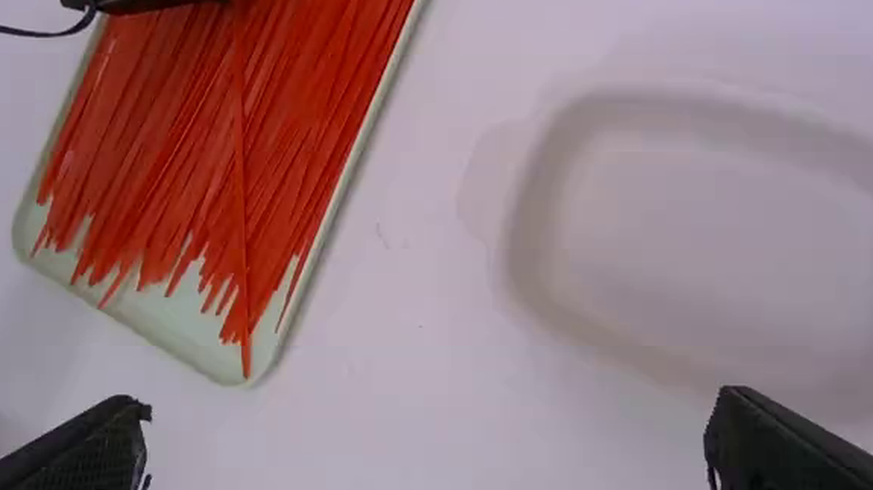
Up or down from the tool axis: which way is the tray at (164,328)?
down
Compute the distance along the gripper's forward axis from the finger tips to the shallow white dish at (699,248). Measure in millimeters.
194
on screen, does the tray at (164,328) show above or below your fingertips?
Above
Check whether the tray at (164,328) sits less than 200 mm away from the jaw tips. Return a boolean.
False
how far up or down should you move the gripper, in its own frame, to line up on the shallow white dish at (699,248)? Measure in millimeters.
78 down
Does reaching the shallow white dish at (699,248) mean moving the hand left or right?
right
